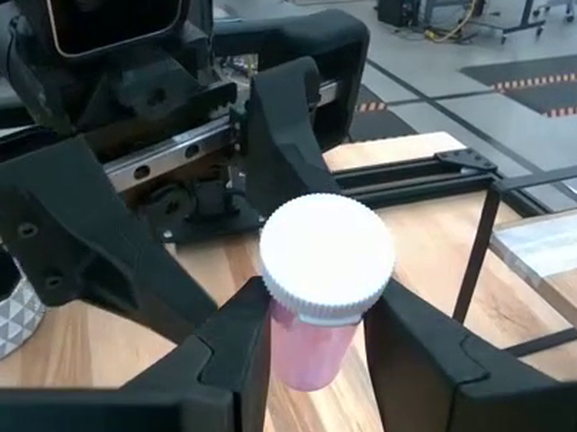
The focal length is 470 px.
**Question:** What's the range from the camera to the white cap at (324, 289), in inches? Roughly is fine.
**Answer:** 3in

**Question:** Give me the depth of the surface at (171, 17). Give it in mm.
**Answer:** 145mm

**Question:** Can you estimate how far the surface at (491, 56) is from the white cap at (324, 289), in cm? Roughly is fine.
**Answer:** 426cm

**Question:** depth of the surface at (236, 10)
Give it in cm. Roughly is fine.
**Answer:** 91cm

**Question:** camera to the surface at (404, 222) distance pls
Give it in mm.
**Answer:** 564mm

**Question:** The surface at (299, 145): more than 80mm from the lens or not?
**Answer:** yep

